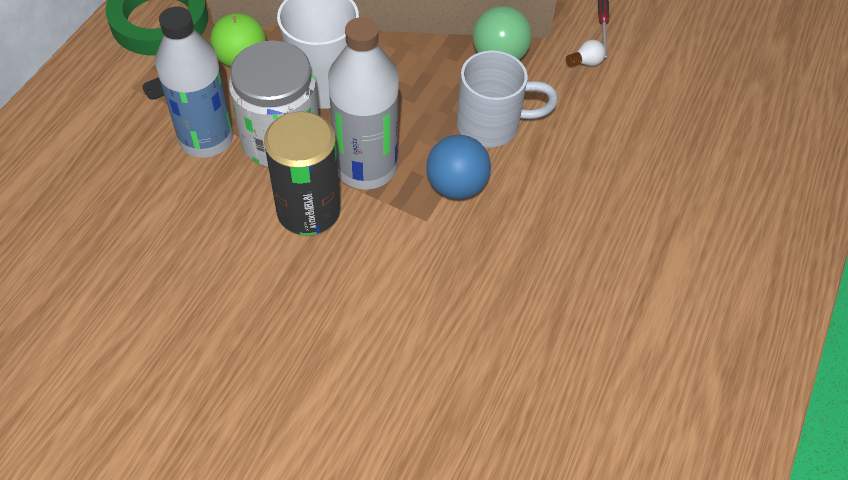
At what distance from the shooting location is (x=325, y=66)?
96.8cm

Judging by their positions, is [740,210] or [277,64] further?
[740,210]

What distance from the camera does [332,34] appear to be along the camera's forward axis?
40.24 inches

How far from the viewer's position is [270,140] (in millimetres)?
854

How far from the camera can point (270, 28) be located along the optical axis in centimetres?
110.0

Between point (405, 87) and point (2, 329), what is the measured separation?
492 millimetres

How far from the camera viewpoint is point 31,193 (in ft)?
3.15

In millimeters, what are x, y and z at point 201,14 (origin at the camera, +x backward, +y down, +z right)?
(-1076, -262, -258)

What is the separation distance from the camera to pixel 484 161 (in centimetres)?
93.4

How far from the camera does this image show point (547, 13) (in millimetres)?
1074

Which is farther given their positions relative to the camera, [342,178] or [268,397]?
[342,178]

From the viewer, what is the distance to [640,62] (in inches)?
42.93

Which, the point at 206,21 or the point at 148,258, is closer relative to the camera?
the point at 148,258

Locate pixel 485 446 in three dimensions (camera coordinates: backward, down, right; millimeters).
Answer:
(-828, 184, 55)

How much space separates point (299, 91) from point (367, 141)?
0.08 meters

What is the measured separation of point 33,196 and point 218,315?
0.25 metres
